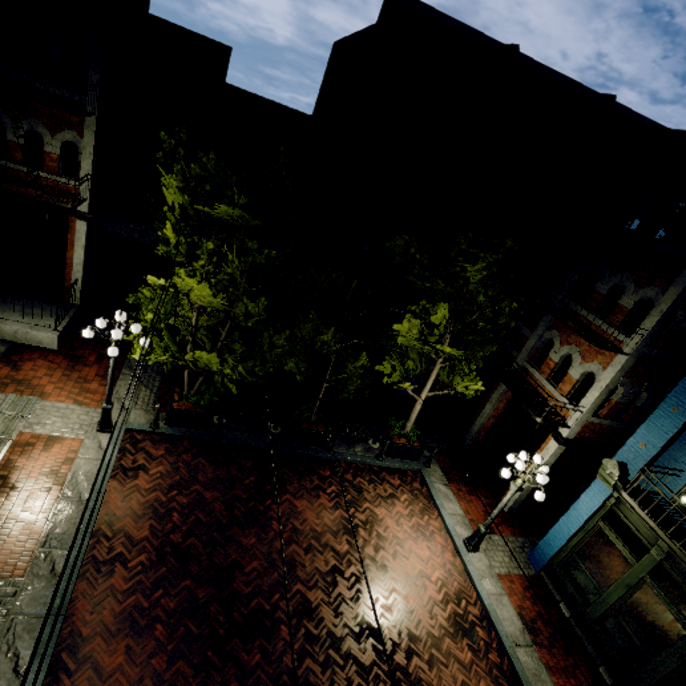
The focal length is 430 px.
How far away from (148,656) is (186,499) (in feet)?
11.6

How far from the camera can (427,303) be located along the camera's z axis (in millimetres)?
12215

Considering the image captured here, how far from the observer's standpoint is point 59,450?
10.2 metres

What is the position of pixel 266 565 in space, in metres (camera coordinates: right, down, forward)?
(-1.83, 5.24, 9.93)

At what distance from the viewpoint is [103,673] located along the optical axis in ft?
23.3

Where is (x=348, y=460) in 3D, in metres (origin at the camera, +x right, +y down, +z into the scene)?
(0.15, 3.89, 14.13)

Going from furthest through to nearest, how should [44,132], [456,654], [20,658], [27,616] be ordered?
[44,132] → [456,654] → [27,616] → [20,658]

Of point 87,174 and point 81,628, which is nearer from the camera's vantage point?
point 81,628

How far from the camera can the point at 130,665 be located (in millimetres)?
7343

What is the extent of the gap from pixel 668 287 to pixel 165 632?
1425 cm

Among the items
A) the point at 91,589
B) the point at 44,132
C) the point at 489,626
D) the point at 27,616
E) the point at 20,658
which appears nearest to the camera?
the point at 20,658

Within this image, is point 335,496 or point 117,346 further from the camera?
point 335,496

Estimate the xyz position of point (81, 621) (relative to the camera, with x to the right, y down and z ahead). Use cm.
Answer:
(-484, 515, 758)

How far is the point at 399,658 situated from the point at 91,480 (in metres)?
8.07

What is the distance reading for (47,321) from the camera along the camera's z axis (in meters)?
13.4

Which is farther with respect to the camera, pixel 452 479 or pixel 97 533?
pixel 452 479

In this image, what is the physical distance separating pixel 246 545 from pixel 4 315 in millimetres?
10587

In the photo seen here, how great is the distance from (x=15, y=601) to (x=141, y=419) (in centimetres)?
534

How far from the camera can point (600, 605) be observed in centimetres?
1128

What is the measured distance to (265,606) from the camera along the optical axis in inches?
359

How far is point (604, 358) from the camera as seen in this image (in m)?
12.9

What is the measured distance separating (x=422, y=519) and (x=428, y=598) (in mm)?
2535

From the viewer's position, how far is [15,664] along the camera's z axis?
21.7 ft
